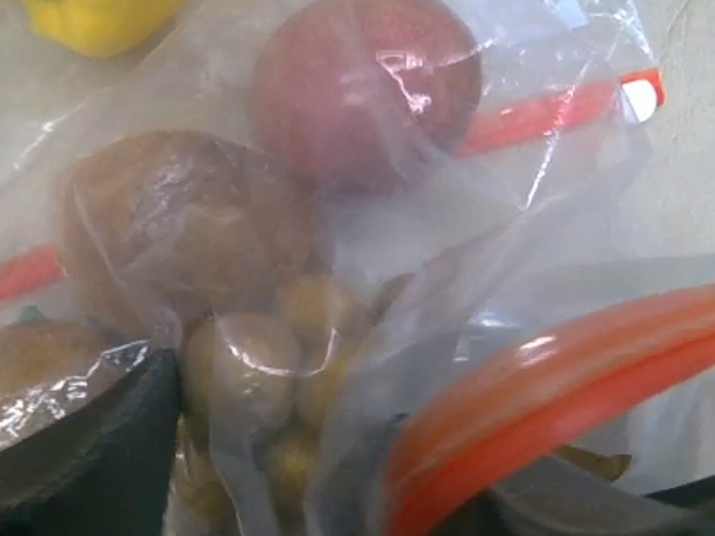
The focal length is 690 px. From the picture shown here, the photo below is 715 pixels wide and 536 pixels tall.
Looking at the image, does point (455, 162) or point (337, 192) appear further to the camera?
point (455, 162)

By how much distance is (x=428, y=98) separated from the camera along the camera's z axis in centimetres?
18.7

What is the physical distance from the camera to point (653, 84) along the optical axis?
254 millimetres

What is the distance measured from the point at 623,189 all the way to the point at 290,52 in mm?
135

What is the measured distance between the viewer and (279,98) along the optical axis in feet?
0.610

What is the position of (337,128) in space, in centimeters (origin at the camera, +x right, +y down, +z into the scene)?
(-0.5, -3.7, 18.3)

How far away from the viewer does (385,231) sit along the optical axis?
22.4 centimetres

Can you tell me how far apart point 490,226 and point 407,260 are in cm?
3.1

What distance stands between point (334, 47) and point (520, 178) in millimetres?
88

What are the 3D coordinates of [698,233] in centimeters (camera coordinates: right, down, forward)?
(12.5, -1.3, 25.8)

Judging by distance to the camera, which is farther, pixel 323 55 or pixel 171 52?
pixel 171 52

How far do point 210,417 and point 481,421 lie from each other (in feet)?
0.187

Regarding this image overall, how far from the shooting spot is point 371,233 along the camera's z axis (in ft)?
0.730

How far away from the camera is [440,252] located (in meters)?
0.232

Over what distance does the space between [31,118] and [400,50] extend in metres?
0.115

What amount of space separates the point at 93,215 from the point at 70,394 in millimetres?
40

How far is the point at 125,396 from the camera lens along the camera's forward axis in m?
0.112

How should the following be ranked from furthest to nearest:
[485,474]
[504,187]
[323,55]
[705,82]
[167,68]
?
1. [705,82]
2. [504,187]
3. [167,68]
4. [323,55]
5. [485,474]

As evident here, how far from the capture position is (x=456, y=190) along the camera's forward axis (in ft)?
0.759

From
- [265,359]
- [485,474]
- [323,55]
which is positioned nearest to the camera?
[485,474]

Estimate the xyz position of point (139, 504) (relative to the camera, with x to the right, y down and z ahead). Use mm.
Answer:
(-33, 36, 104)

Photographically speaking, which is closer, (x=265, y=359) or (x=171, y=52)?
(x=265, y=359)

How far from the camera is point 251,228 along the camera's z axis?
149 mm
